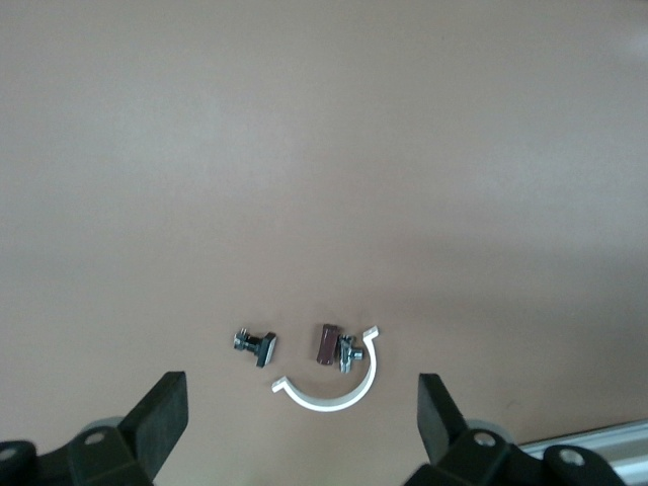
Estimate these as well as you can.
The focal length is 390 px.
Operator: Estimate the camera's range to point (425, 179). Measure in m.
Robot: 0.614 m.
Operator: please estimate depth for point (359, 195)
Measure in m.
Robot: 0.618 m.
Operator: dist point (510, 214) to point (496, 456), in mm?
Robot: 589 mm.
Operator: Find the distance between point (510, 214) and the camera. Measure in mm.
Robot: 620 mm.
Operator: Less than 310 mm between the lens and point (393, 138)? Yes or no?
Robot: No.
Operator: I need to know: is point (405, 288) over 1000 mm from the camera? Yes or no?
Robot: No.
